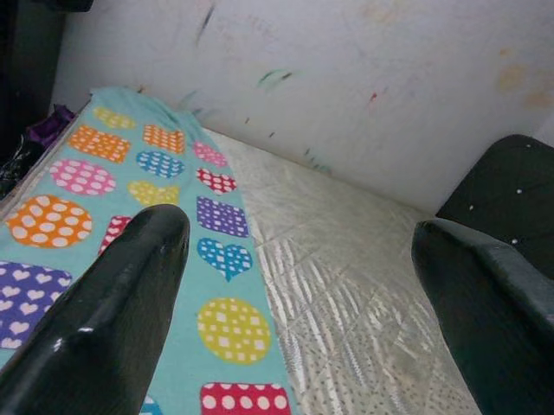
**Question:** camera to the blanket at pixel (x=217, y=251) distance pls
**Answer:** About 744mm.

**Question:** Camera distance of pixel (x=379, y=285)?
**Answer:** About 948mm.

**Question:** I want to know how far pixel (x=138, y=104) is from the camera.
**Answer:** About 1139mm.

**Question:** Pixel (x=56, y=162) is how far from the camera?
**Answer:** About 722mm.

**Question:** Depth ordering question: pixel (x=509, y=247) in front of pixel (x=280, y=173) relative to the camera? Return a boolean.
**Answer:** True

